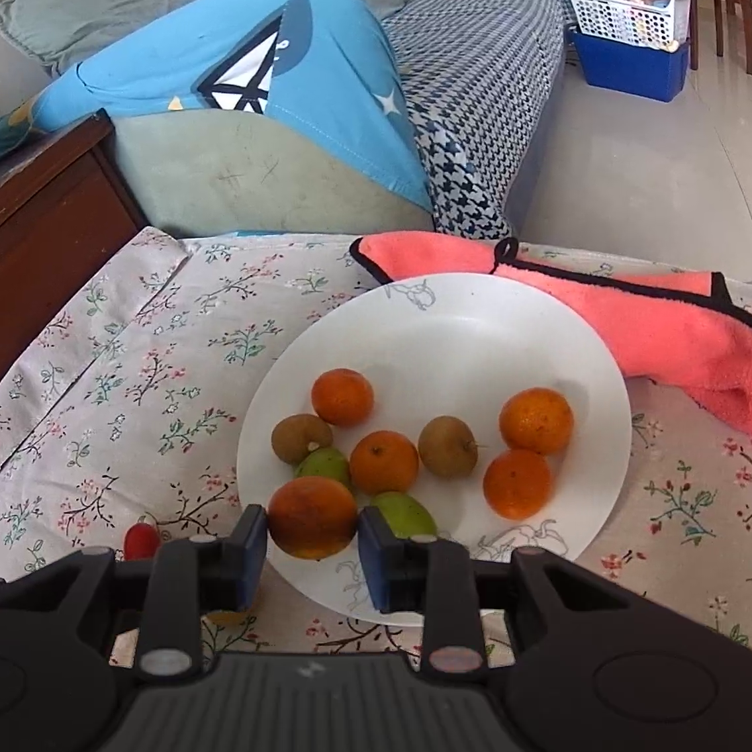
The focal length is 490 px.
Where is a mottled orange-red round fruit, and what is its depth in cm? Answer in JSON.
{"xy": [343, 400], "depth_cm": 24.6}
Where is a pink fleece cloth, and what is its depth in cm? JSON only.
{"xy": [674, 328], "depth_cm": 18.8}
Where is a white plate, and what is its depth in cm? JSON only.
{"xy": [450, 343], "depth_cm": 26.9}
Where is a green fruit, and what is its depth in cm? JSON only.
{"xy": [406, 516], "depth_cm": 19.6}
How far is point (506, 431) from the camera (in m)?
0.205
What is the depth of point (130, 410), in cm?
34.7
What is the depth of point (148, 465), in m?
0.305
